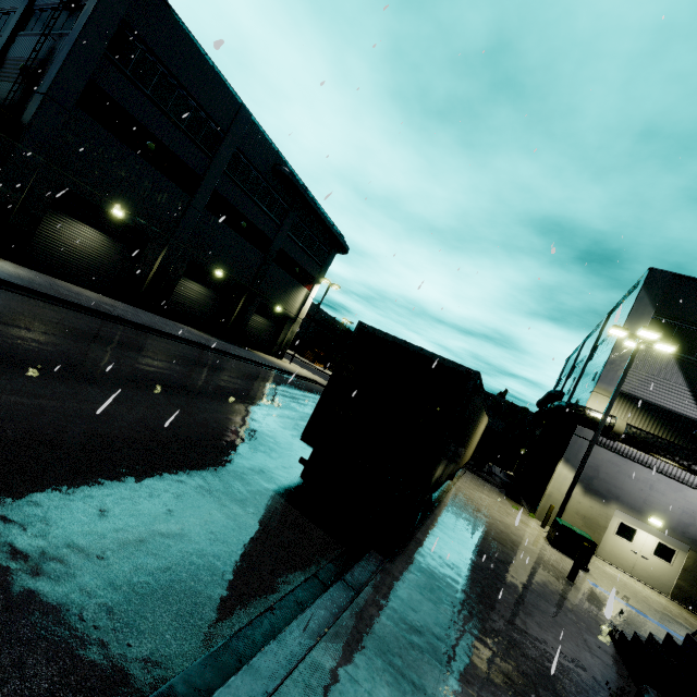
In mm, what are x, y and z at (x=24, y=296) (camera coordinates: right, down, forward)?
(-11817, -1887, 12711)

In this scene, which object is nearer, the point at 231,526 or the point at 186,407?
the point at 231,526

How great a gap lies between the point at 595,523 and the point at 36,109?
32.4 meters

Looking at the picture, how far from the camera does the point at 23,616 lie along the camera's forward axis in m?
2.91

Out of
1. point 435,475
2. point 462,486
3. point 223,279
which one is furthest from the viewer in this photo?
point 223,279

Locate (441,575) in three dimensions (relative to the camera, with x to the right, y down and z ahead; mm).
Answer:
(1798, 4385, 6730)

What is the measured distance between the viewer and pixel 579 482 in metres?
18.2

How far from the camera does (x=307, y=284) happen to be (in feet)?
119

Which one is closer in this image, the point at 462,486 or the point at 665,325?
the point at 462,486

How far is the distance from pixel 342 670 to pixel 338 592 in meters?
1.11

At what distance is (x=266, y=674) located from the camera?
312cm

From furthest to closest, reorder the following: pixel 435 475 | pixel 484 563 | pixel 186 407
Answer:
1. pixel 186 407
2. pixel 484 563
3. pixel 435 475

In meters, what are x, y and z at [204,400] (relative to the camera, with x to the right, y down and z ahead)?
(-4.63, 1.66, 11.17)

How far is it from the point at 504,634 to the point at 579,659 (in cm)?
176

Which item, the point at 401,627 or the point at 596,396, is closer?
the point at 401,627

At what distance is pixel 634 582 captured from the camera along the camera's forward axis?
51.6 ft

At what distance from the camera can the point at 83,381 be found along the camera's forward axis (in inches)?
316

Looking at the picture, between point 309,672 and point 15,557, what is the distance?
305cm

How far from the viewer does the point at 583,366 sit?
85.4ft

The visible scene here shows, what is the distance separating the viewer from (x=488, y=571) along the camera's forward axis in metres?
8.11

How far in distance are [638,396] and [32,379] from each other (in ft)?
79.2

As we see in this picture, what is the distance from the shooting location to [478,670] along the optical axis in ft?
15.1

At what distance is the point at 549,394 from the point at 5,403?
35.3m
